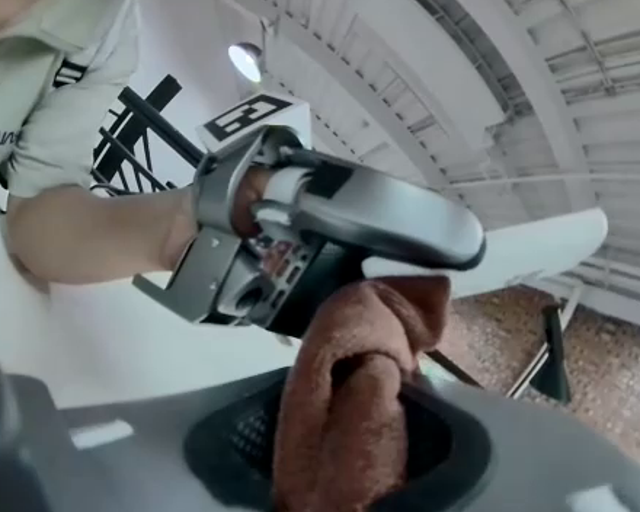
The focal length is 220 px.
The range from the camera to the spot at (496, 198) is 226 cm.
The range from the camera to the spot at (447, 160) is 253 cm.
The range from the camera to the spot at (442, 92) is 144 cm.
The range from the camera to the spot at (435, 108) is 172 cm.
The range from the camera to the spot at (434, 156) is 266 cm.
